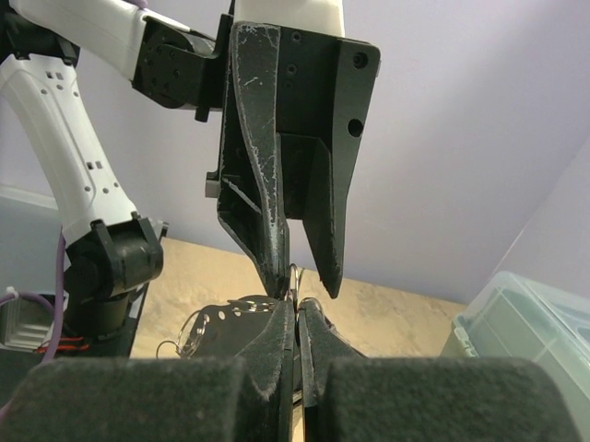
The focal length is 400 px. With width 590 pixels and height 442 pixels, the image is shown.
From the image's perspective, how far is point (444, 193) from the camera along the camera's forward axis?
2.656ft

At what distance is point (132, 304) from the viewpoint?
0.54 m

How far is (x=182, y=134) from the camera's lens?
67.3cm

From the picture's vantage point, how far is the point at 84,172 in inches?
16.13

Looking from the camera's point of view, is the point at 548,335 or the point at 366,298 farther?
the point at 366,298

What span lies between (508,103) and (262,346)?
2.648 feet

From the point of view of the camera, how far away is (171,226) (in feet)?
2.45

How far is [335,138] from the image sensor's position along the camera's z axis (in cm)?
18.8

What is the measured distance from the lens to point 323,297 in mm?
731

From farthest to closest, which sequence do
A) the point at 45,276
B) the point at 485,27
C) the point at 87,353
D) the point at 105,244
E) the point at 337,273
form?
the point at 485,27 → the point at 45,276 → the point at 87,353 → the point at 105,244 → the point at 337,273

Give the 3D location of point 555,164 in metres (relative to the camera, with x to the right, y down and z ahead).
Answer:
(0.544, -0.118, 0.820)

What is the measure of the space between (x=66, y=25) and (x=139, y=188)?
37.5cm

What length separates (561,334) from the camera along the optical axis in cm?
43.1

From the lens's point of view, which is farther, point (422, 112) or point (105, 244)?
point (422, 112)

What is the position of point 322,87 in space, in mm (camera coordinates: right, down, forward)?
(14, -67, 202)

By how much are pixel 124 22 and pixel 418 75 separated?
518 mm

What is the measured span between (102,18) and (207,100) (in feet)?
0.42
